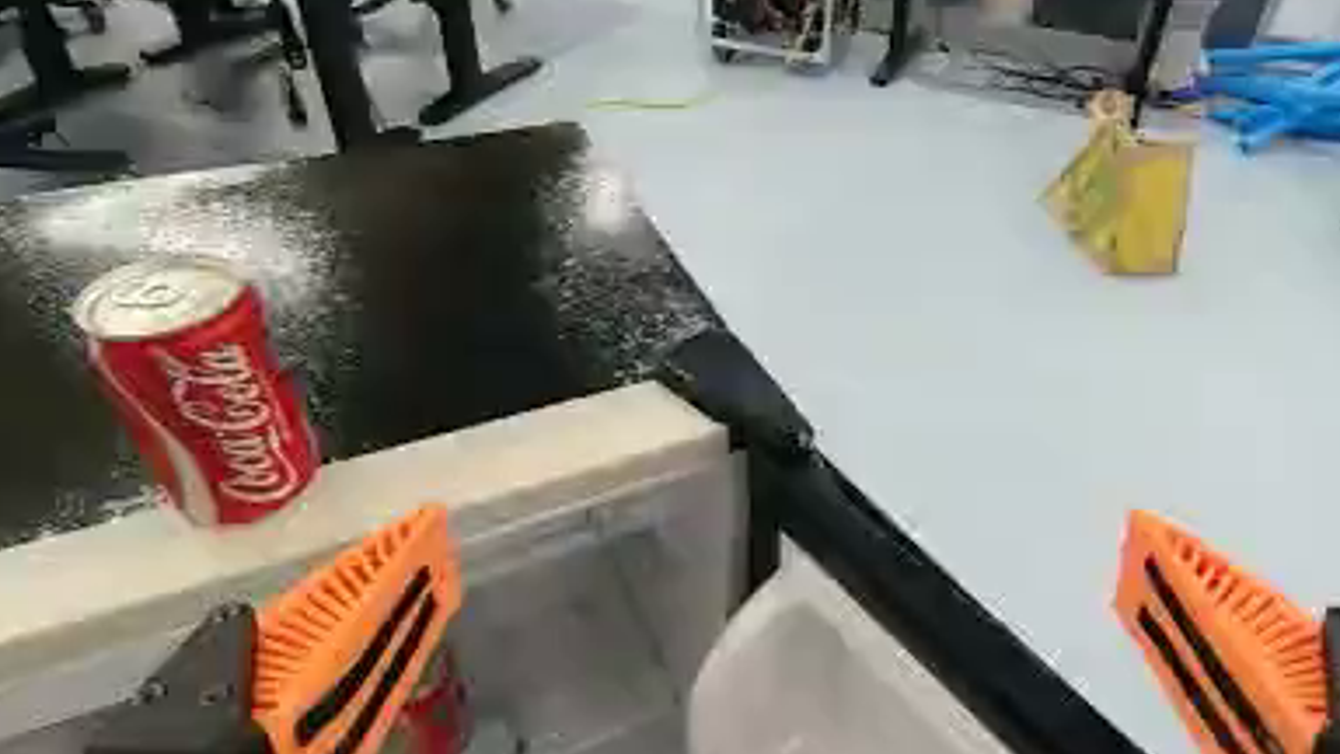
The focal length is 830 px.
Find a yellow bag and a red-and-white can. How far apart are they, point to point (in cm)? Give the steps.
Yellow bag: at (1121, 193), depth ≈ 207.0 cm
Red-and-white can: at (190, 375), depth ≈ 31.0 cm
Gap in the image plane ≈ 112.9 cm
Depth gap = 207.0 − 31.0 = 176.0 cm
Straight-line distance = √(gap in the image plane² + depth gap²) = √(112.9² + 176.0²) = 209.1 cm
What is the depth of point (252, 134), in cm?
239.0
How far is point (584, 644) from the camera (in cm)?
77.1
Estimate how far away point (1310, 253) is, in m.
2.287
